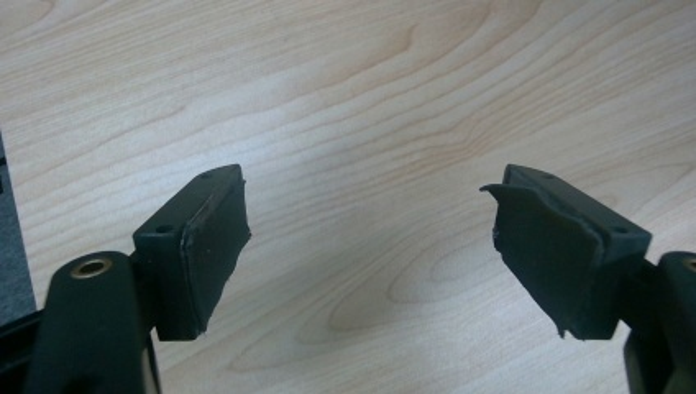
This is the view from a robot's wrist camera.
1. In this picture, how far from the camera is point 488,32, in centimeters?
20.4 centimeters.
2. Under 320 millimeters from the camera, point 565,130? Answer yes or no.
Yes.
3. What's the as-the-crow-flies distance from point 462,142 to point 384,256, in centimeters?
7.2 centimeters.
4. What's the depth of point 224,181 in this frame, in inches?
3.8 inches.
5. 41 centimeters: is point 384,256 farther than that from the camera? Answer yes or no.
No.
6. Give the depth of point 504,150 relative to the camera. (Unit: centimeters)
18.4 centimeters.
